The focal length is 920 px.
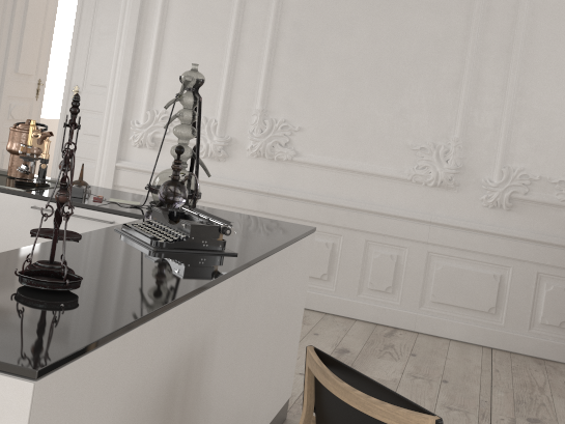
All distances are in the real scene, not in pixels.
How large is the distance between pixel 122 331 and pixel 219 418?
110cm

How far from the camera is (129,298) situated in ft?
7.66

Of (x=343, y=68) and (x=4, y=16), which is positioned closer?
(x=343, y=68)

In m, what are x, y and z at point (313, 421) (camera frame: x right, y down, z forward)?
(0.09, 0.58, 2.67)

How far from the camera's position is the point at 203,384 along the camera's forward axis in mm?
2818

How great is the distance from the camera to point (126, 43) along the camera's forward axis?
22.3 feet

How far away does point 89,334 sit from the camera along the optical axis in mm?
1966

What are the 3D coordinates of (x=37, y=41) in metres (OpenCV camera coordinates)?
(-2.19, -1.51, 8.04)

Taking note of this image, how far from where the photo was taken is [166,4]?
6.73m

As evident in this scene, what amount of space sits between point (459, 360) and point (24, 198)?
317 centimetres

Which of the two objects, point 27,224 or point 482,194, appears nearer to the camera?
point 27,224

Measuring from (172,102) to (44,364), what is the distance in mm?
2275

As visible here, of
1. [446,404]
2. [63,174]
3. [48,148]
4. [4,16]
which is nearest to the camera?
[63,174]

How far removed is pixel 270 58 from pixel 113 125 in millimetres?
1306

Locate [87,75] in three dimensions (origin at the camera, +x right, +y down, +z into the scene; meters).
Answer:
(-1.63, -1.14, 7.54)

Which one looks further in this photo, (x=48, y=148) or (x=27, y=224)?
(x=48, y=148)

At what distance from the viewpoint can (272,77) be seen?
6.61m

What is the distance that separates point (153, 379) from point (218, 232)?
2.93 ft

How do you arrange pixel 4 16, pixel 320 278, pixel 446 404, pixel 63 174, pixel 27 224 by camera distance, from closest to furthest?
pixel 63 174
pixel 27 224
pixel 446 404
pixel 320 278
pixel 4 16

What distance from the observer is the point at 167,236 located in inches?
128

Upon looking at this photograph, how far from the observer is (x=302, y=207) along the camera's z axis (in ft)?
21.7

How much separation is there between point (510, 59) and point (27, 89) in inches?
168

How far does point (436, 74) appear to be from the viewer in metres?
6.34
